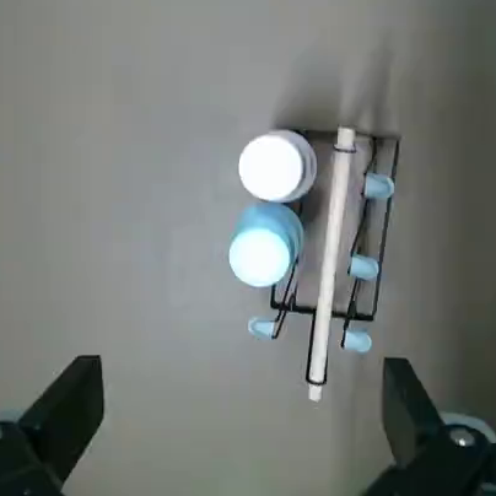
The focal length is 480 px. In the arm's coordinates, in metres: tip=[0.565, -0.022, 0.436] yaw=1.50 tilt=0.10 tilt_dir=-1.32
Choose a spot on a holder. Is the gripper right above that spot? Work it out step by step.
Holder: at (333, 257)
Where the gripper would land: (303, 194)
Offset right in the picture ≈ 0.033 m
Offset up in the picture ≈ -0.032 m
Picture right, in the arm's axes = (cos(yaw), sin(yaw)) = (cos(1.50), sin(1.50)) = (0.071, 0.997)
Picture up, in the arm's axes = (-sin(yaw), cos(yaw)) = (-0.997, 0.071)
Move = offset right × picture right + offset up × picture up = 0.033 × (0.071, 0.997) + (-0.032) × (-0.997, 0.071) = (0.034, 0.031) m
Target = tip + move = (0.565, -0.022) + (0.034, 0.031) = (0.599, 0.009) m
Distance to move = √(0.034² + 0.031²) = 0.046 m
Lined up (within 0.02 m)? 0.046 ≥ 0.02, so no
